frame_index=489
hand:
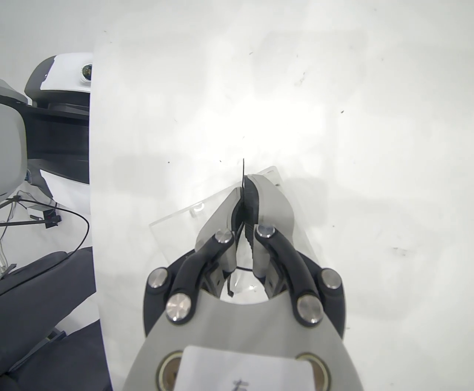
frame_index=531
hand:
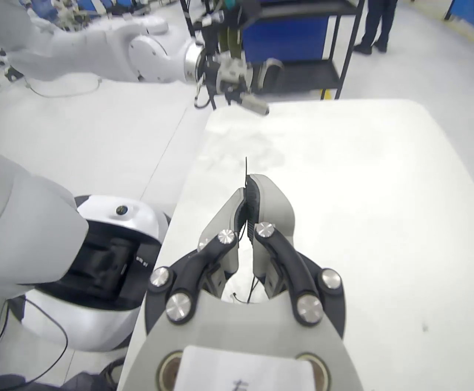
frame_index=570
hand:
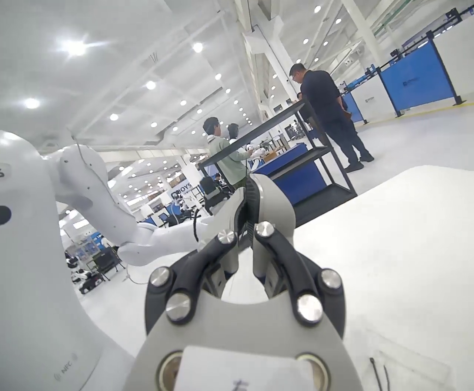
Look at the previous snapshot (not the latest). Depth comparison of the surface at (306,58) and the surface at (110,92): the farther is the surface at (110,92).
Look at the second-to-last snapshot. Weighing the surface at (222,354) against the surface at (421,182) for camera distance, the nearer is the surface at (222,354).
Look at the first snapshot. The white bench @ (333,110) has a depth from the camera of 115 millimetres.
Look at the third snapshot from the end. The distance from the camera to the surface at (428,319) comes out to 117 millimetres.
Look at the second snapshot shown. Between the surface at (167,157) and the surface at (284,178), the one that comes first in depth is the surface at (284,178).
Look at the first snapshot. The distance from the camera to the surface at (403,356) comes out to 125 millimetres.
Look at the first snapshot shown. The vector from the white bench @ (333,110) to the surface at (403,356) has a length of 196 millimetres.
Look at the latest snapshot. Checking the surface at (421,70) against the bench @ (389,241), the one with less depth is the bench @ (389,241).
